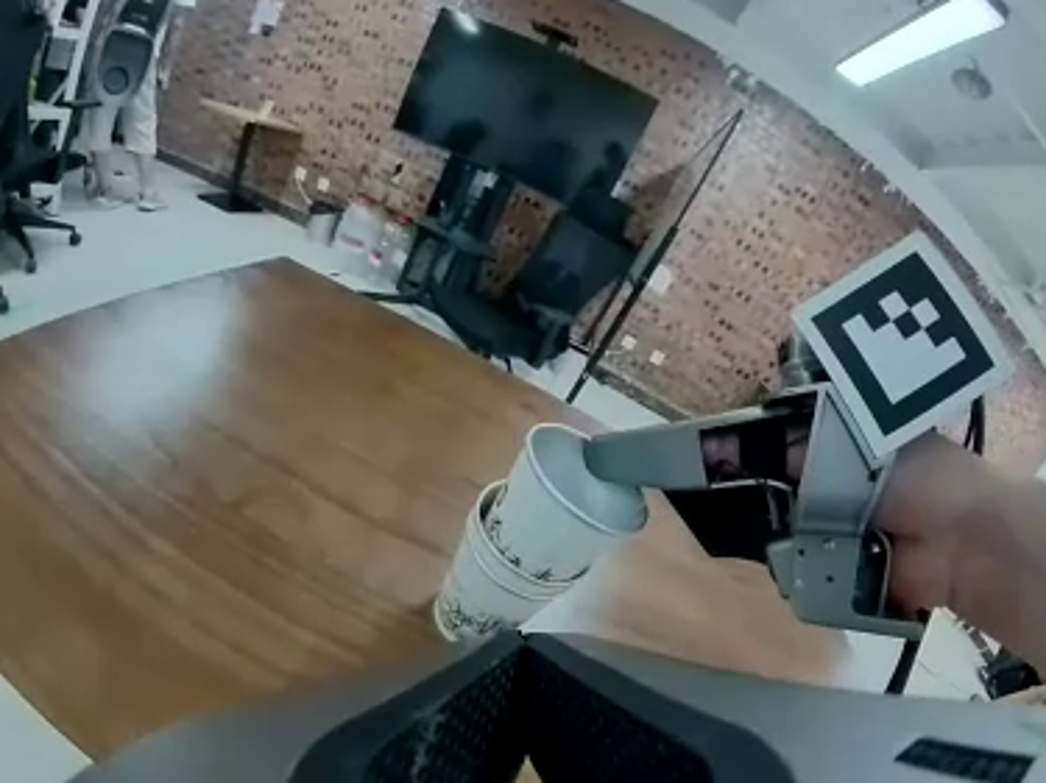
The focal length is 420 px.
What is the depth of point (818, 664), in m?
0.396
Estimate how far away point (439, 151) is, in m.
2.685
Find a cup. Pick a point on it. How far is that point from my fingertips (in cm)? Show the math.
Where the fingertips would meet: at (554, 606), depth ≈ 11.0 cm
Cup: at (556, 516), depth ≈ 17.7 cm
Forward = object depth - fingertip depth = 17.7 - 11.0 = 6.7 cm
Right of the fingertips ≈ 0.5 cm
Down from the fingertips ≈ -0.9 cm
Distance = √(forward² + right² + down²) = √(6.7² + 0.5² + (-0.9)²) = 6.8 cm
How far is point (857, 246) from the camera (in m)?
2.514
